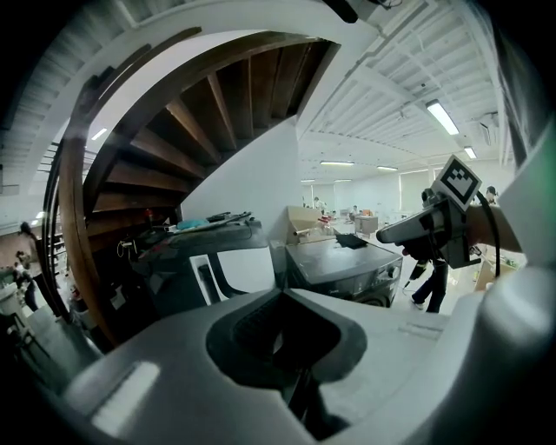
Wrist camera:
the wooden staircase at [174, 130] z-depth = 0.6 meters
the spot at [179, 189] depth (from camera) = 1.3 meters
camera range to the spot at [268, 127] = 1.6 meters
